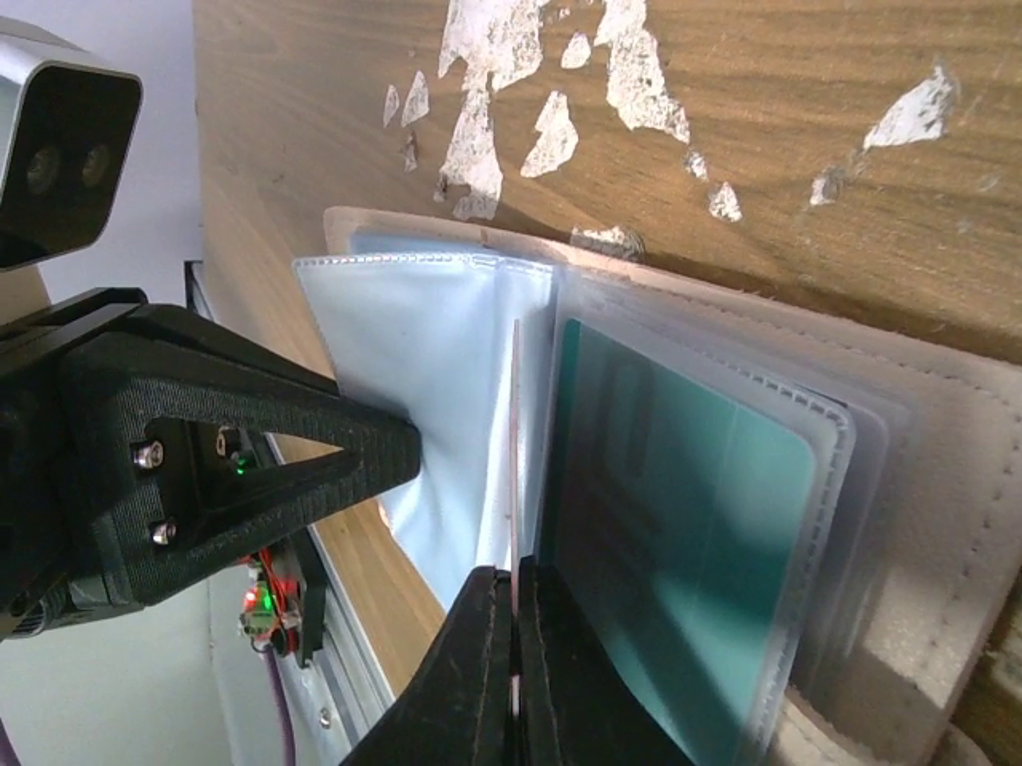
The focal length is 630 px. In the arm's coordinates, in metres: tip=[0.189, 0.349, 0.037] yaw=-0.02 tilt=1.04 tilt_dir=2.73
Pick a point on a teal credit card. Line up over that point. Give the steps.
Teal credit card: pixel (679, 490)
Where the gripper would land: (617, 569)
Gap right in the picture ≈ 0.014 m
Gap up in the picture ≈ 0.017 m
Picture right, in the arm's axes = (cos(yaw), sin(yaw)) = (cos(-0.02), sin(-0.02)) = (1.000, -0.020)
Picture up, in the arm's axes = (-sin(yaw), cos(yaw)) = (0.020, 1.000)
Move = gap right · picture right + gap up · picture up = 0.014 · (1.000, -0.020) + 0.017 · (0.020, 1.000) = (0.014, 0.017) m
New position = tip + move = (0.189, 0.349) + (0.014, 0.017) = (0.203, 0.366) m
Distance to move = √(0.014² + 0.017²) = 0.022 m
Lined up already (within 0.02 m)? 0.022 ≥ 0.02, so no
